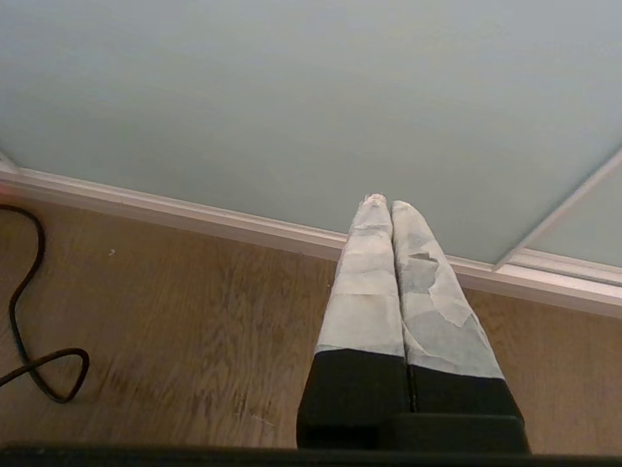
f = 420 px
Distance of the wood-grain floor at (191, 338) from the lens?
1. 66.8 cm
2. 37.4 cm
1
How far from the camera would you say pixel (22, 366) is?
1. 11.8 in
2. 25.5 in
2
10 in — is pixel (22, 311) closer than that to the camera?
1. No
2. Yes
1
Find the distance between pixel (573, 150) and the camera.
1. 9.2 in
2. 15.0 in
2
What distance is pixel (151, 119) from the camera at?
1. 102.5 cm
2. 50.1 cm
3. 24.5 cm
2
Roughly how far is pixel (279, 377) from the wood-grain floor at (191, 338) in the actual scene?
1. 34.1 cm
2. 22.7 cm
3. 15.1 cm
3
